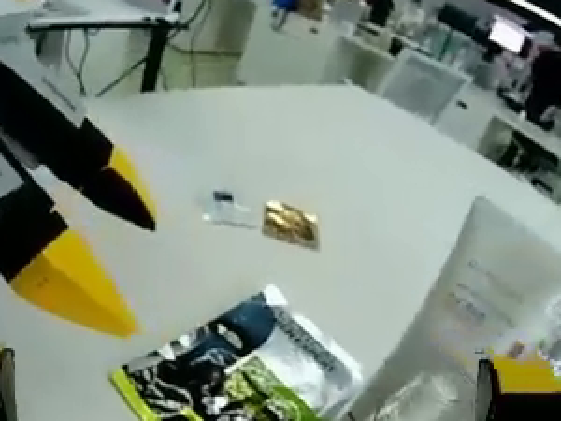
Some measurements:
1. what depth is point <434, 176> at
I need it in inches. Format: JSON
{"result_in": 28.5}
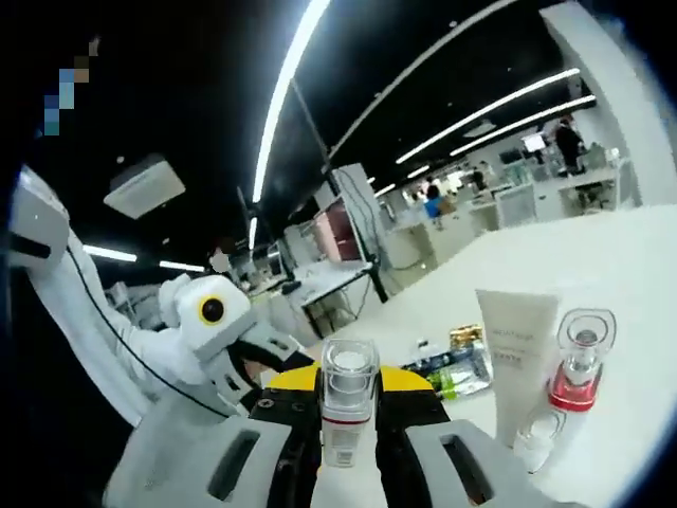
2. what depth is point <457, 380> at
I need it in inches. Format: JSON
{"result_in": 10.6}
